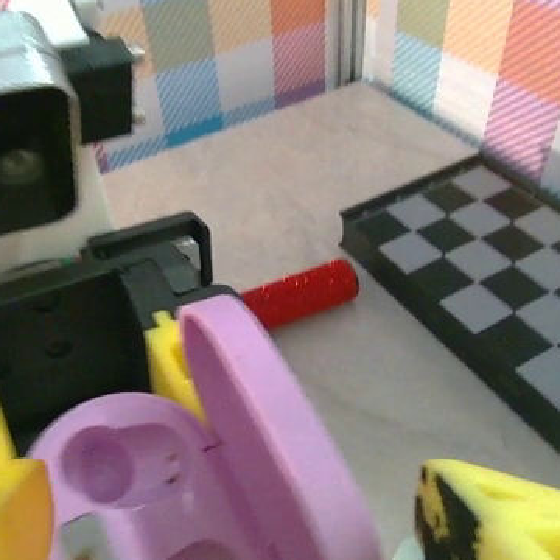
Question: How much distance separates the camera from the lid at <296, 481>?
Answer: 0.081 m.

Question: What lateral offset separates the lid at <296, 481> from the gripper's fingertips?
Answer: 0.008 m right.

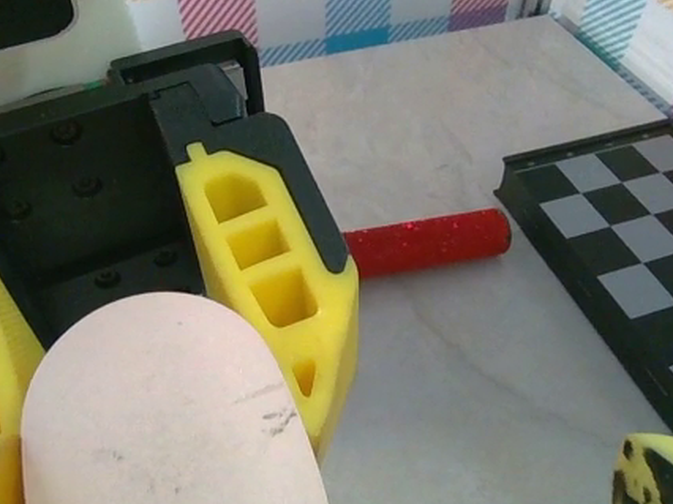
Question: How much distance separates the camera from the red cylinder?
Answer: 0.491 m.

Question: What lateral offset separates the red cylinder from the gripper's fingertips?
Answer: 0.090 m right.

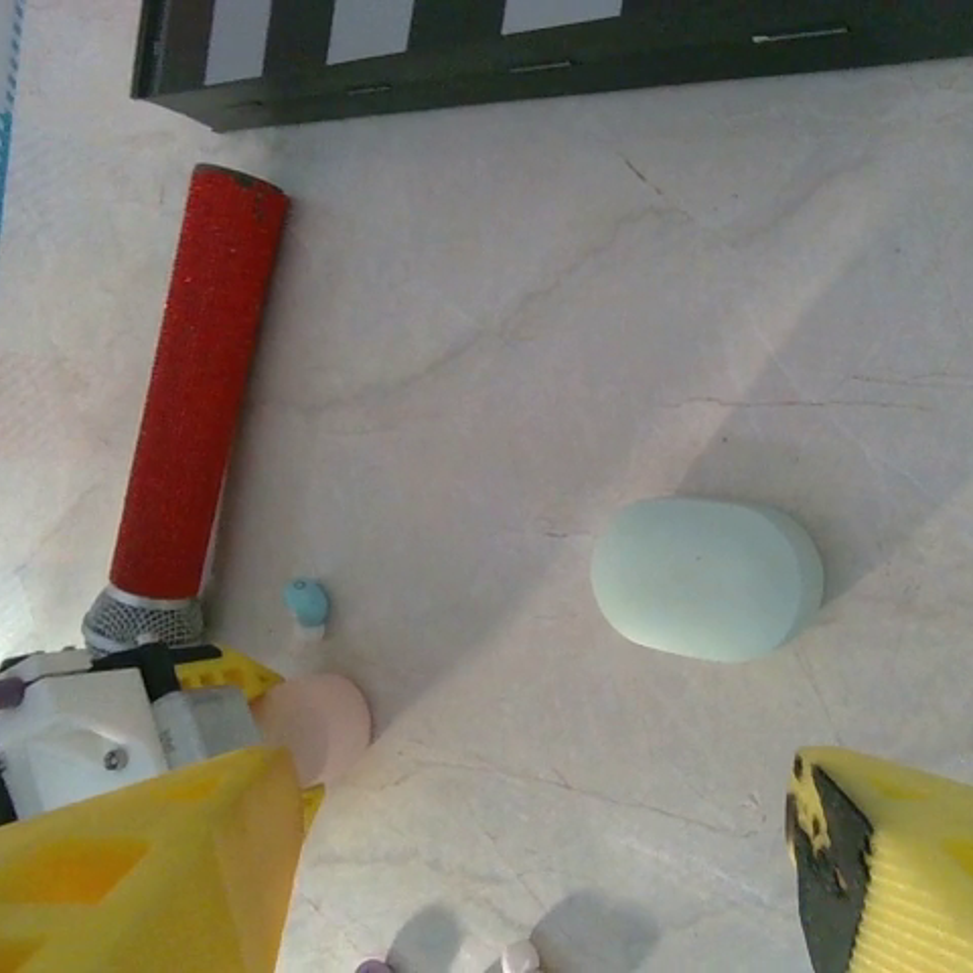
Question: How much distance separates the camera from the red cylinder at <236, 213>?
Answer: 0.326 m.

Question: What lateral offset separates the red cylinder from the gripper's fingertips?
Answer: 0.124 m left.

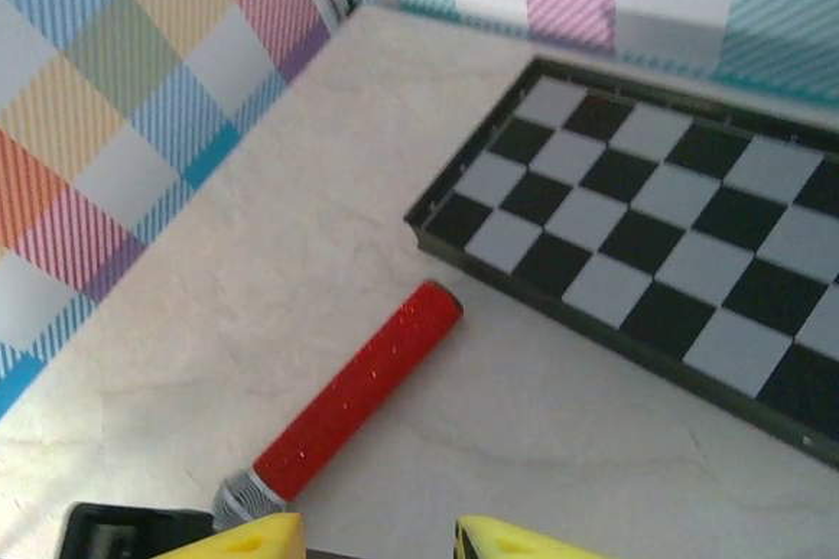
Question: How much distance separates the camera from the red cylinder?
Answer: 0.399 m.

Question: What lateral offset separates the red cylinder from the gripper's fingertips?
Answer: 0.011 m left.

